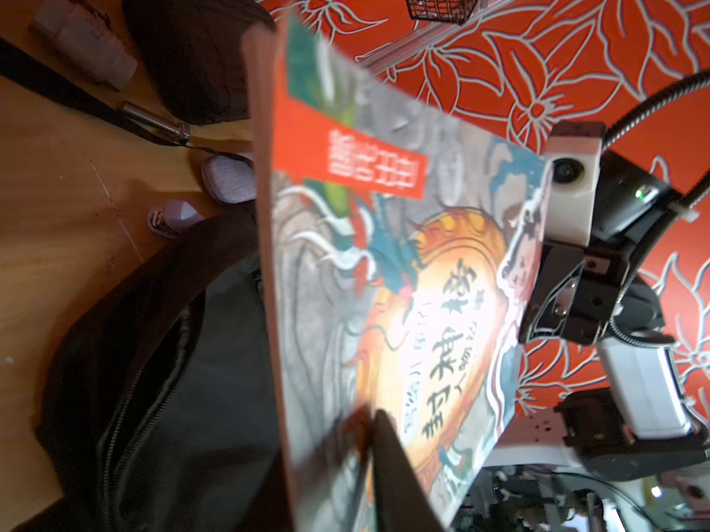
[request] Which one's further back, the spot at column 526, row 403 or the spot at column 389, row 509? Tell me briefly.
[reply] Probably the spot at column 526, row 403.
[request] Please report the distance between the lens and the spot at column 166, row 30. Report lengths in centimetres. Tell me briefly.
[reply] Roughly 28.2 cm from the viewpoint.
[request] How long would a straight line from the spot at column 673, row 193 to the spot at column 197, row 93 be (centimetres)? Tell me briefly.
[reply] Close to 44.3 cm.
